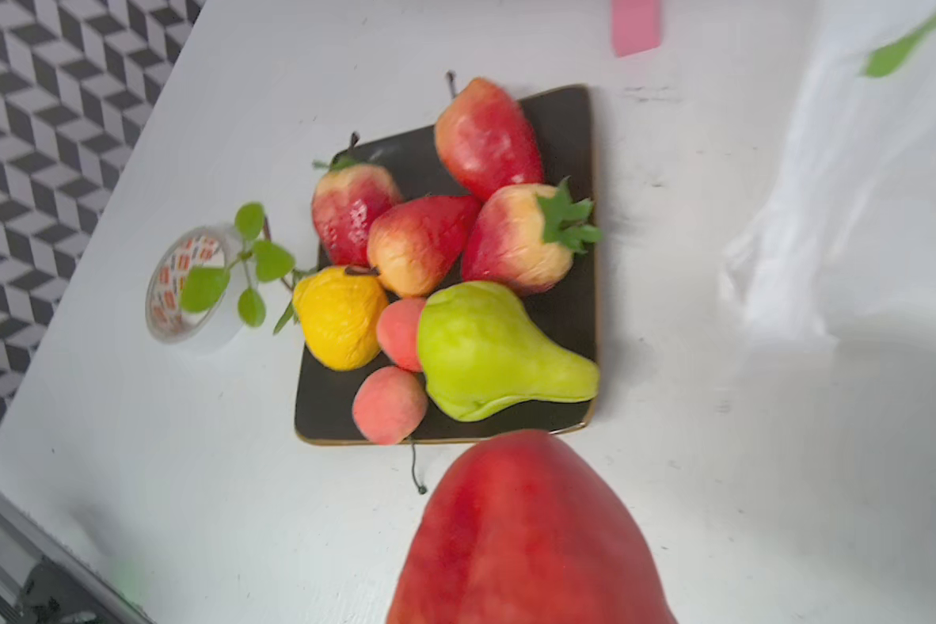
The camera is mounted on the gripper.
Question: Moving the green pear toward the lemon: is that a move to the left or to the right in this view?
Answer: left

Question: Looking at the gripper camera image, is the lemon narrower than 0.03 m?
Answer: no

